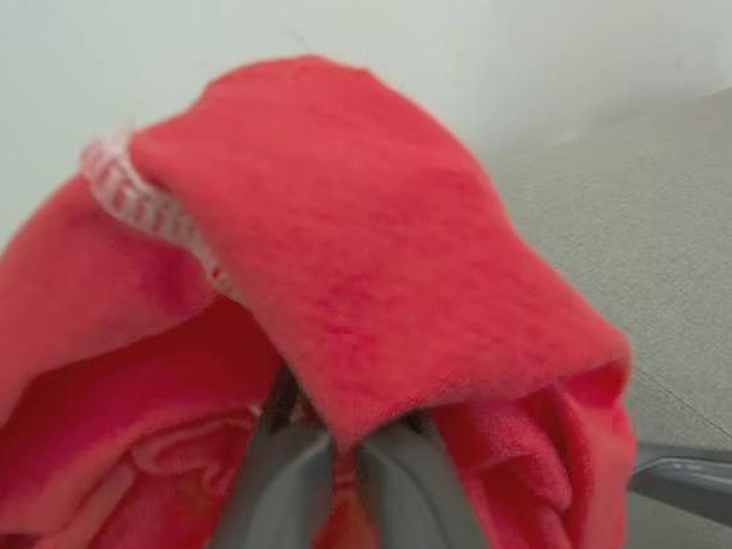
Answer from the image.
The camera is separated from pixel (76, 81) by 60 cm.
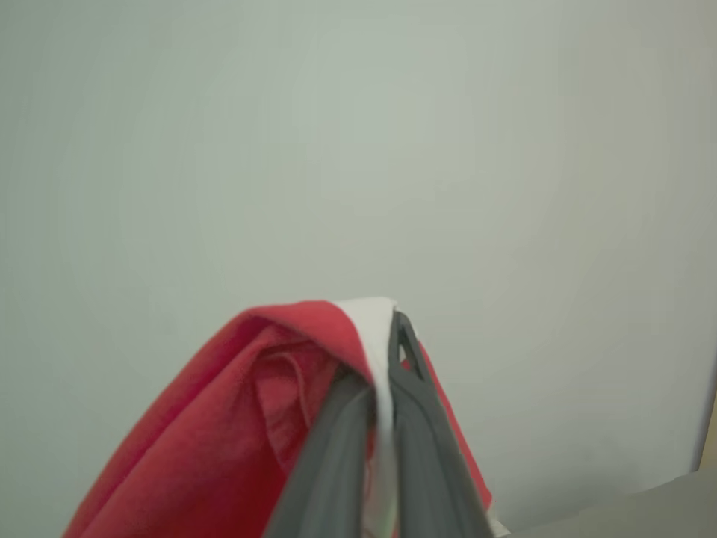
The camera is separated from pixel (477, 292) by 62 cm.
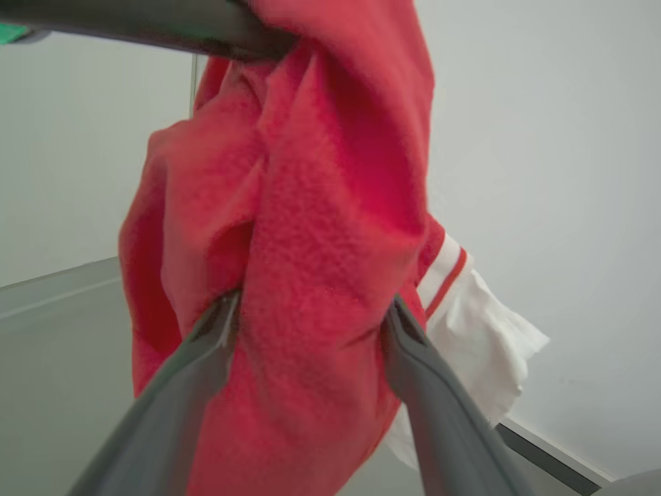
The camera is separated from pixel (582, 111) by 53 cm.
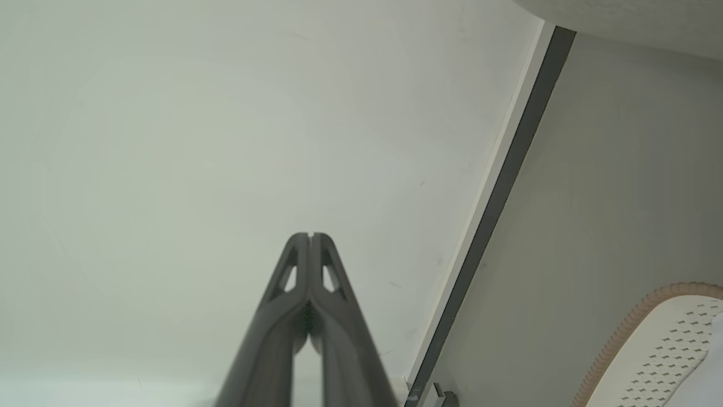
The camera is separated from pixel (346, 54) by 63 cm.
